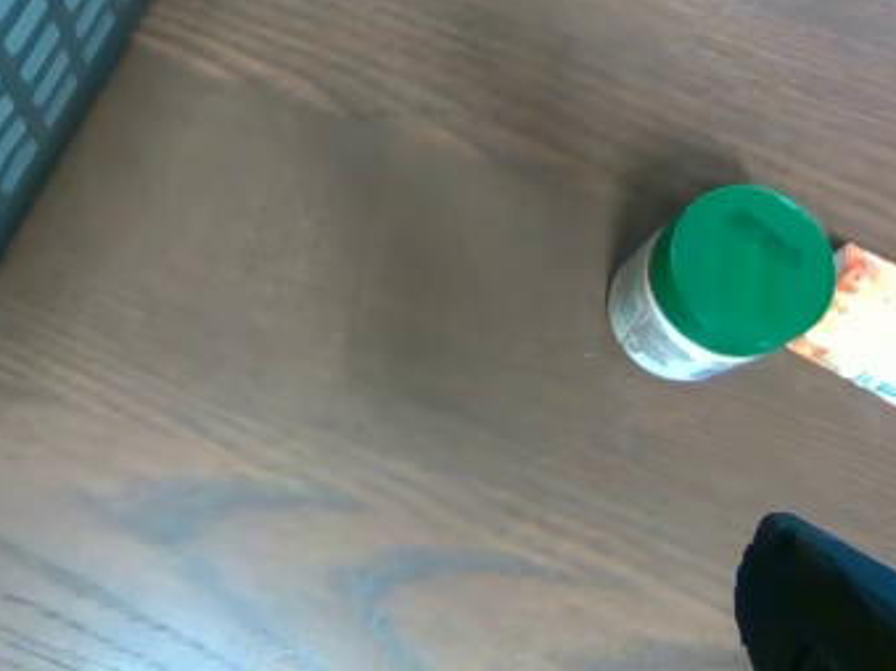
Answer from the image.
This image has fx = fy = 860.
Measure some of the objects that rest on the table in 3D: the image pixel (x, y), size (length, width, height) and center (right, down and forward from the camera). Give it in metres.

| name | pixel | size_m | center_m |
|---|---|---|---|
| green lid jar | [746, 270] | [0.071, 0.061, 0.085] | [0.108, -0.017, 0.389] |

